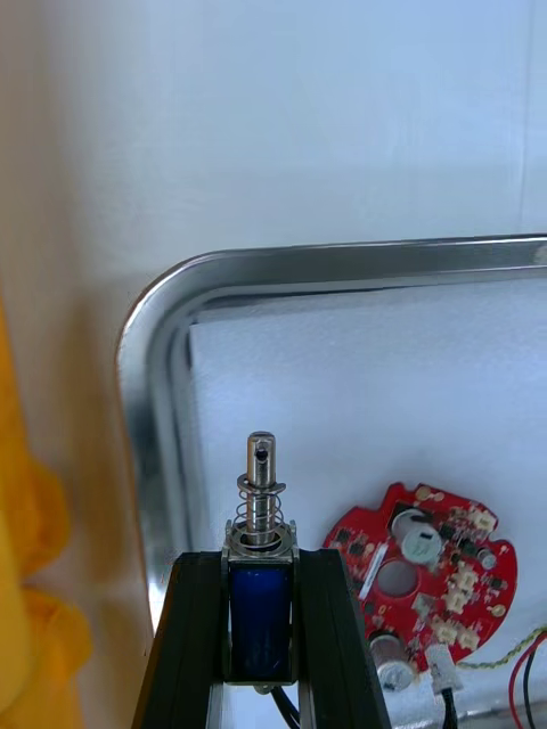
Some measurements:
Find the distance between the metal tray at [160, 376] and the round red circuit board at [427, 570]. I need it in cm. Reply in plain English.
It comes to 14.8 cm.
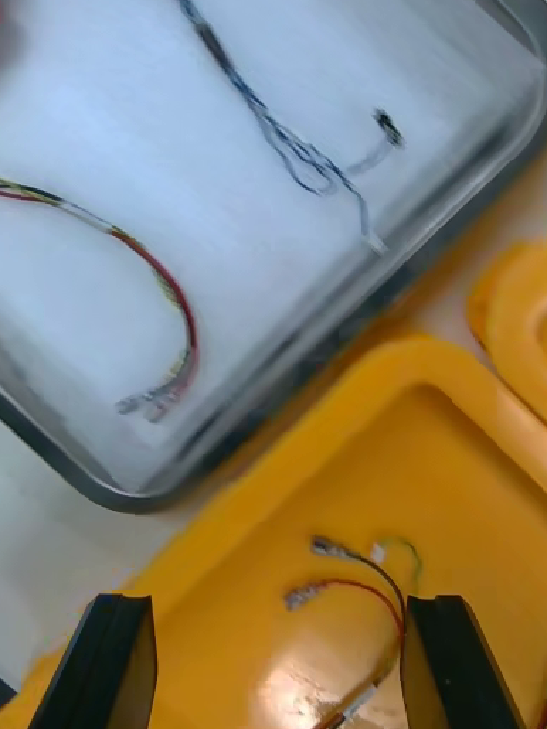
Find the distance between point [180, 389] and the yellow bin at [377, 455]. I need it in cm. Reply in plain English.
It comes to 9.3 cm.
